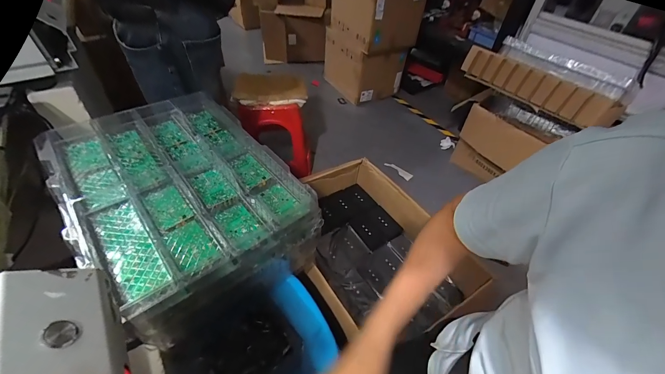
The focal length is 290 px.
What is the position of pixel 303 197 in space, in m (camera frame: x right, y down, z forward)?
(-0.059, 0.021, 0.581)

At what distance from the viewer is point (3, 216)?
44.8cm

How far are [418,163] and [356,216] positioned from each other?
0.750m

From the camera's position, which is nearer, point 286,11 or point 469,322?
point 469,322

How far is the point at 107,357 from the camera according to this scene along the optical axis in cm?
22.3

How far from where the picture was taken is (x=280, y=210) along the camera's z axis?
0.556 metres

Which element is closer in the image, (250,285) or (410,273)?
(410,273)

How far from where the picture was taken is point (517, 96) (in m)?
1.112

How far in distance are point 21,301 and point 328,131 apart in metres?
1.465

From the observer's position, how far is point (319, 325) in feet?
2.099

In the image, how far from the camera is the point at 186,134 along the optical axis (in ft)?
2.238

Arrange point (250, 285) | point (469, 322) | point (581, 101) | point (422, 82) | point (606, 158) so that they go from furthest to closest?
point (422, 82)
point (581, 101)
point (250, 285)
point (469, 322)
point (606, 158)

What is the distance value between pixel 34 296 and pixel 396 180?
1443 mm

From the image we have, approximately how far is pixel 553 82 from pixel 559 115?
125 mm

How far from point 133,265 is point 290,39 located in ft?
5.987

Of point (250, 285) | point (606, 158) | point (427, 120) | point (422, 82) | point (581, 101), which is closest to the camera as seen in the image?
point (606, 158)

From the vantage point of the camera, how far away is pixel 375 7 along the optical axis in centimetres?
127.3

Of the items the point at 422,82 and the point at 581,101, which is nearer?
the point at 581,101

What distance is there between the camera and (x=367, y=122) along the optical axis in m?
1.670

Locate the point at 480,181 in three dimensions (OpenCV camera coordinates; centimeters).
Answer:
(74.6, -2.8, 146.4)

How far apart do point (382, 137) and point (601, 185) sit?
4.896 ft

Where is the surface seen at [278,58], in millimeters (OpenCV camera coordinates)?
(-390, -933, 2116)

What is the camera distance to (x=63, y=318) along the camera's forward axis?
22.4cm
